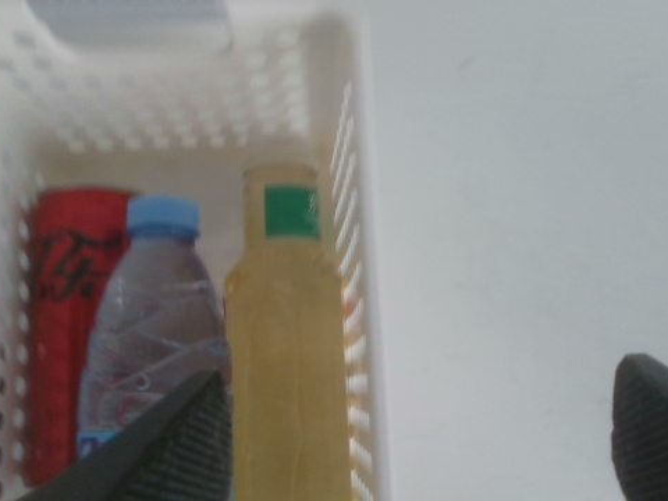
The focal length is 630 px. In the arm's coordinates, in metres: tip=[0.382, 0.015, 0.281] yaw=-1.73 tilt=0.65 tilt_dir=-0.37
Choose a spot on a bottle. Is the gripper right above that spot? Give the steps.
Bottle: at (156, 338)
Where the gripper would land: (350, 423)
Offset right in the image ≈ -0.089 m
Offset up in the image ≈ 0.038 m
Image right, in the arm's axes = (cos(yaw), sin(yaw)) = (cos(-1.73), sin(-1.73)) = (-0.159, -0.987)
Image up, in the arm's axes = (-sin(yaw), cos(yaw)) = (0.987, -0.159)
Move = offset right × image right + offset up × image up = -0.089 × (-0.159, -0.987) + 0.038 × (0.987, -0.159) = (0.052, 0.082) m
New position = tip + move = (0.382, 0.015) + (0.052, 0.082) = (0.434, 0.097) m
Distance to move = √(0.052² + 0.082²) = 0.097 m
Lined up (within 0.02 m)? 0.097 ≥ 0.02, so no
